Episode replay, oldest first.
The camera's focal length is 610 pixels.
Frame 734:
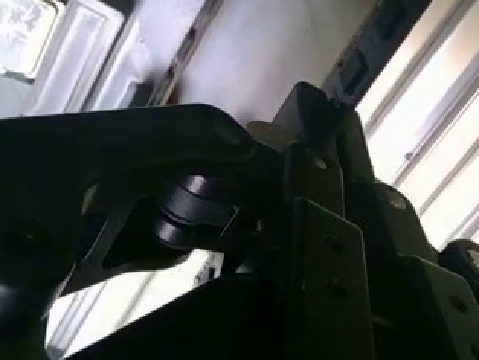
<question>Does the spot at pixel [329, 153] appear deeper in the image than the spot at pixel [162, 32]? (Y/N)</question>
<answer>N</answer>
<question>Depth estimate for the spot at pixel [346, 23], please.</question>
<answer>19.3 centimeters</answer>
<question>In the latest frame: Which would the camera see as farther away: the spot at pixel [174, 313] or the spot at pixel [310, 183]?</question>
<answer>the spot at pixel [310, 183]</answer>
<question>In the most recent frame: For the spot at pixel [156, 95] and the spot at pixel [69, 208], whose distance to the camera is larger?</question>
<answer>the spot at pixel [156, 95]</answer>
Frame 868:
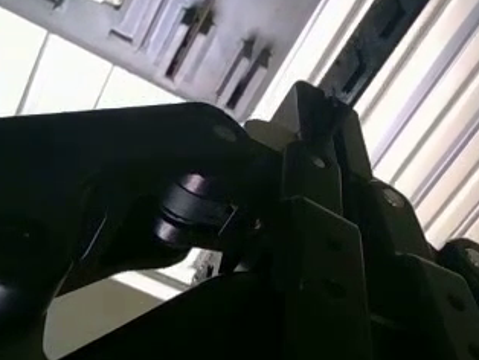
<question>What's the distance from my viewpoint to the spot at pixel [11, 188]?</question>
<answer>8.0 centimeters</answer>
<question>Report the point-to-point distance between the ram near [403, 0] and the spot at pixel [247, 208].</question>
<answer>6.3 centimeters</answer>
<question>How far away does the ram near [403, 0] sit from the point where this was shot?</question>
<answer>13.4 centimeters</answer>
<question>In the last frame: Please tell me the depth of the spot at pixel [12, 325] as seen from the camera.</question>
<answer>7.2 centimeters</answer>
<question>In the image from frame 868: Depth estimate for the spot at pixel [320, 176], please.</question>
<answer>11.4 centimeters</answer>
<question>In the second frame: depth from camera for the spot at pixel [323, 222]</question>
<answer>9.5 centimeters</answer>
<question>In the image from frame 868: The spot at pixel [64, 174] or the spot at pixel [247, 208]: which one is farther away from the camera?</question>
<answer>the spot at pixel [247, 208]</answer>
